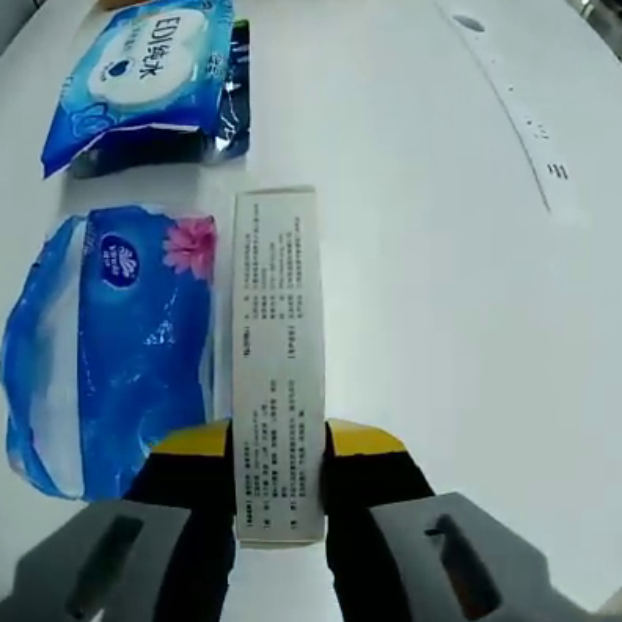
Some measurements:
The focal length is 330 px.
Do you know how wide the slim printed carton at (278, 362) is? 2.6 centimeters
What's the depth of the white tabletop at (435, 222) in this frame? 17.8 centimeters
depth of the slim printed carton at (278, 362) 9.2 centimeters
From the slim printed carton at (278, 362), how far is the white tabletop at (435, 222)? 13.7 centimeters
